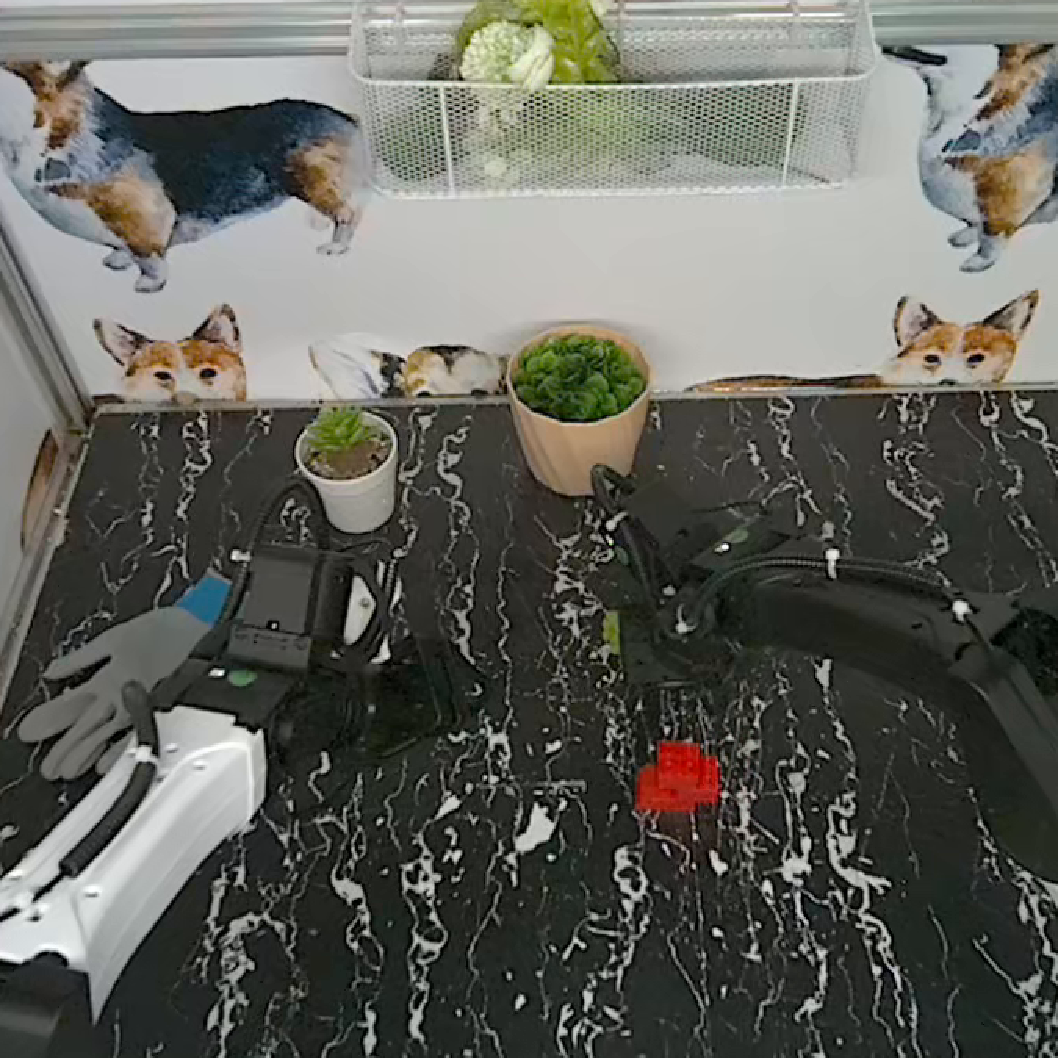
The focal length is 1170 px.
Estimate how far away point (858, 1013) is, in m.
0.846
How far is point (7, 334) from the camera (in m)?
1.148
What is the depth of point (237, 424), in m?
1.238
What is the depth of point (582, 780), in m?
0.964
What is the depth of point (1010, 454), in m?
1.201
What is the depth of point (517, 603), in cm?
107.6
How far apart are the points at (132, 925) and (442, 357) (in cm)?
83.7
